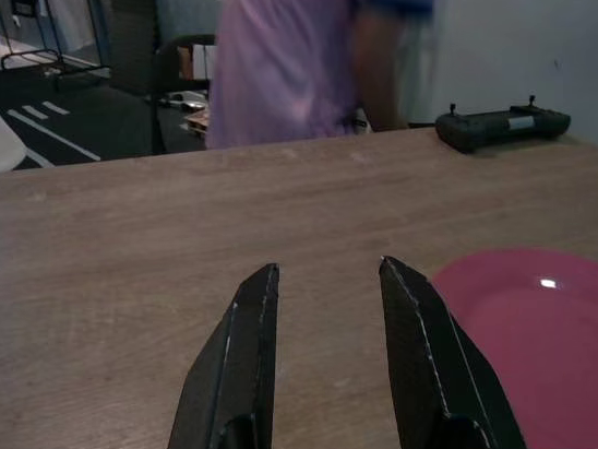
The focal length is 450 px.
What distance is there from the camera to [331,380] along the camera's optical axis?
0.283 metres

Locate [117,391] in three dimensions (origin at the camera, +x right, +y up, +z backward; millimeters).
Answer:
(-111, -102, -275)

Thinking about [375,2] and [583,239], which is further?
[375,2]

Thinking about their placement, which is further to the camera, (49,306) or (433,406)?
(49,306)

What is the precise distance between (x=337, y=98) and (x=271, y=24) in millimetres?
164

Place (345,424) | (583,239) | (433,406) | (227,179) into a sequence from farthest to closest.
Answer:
(227,179)
(583,239)
(345,424)
(433,406)

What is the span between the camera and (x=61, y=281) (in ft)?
1.190

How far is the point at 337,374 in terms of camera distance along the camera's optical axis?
11.30 inches

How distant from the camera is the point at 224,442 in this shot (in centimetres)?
6.2

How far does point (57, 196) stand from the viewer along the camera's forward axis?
0.480 metres

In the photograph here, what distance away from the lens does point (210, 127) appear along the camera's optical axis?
87.5 centimetres

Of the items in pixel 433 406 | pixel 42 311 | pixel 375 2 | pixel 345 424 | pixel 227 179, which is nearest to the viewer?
pixel 433 406

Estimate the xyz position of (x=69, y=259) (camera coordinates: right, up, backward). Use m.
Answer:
(-0.200, -0.030, -0.388)

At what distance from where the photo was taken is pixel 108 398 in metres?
0.271

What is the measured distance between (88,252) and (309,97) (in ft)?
1.593

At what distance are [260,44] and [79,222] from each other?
1.483 ft

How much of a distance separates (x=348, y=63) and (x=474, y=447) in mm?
764

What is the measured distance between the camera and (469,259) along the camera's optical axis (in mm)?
370

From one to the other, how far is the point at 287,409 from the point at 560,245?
0.312 m

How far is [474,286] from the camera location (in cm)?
35.1

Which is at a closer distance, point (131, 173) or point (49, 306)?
point (49, 306)

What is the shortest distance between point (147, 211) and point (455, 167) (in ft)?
1.240

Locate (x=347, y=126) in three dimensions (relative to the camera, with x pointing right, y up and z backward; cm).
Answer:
(8.8, 17.8, -80.7)
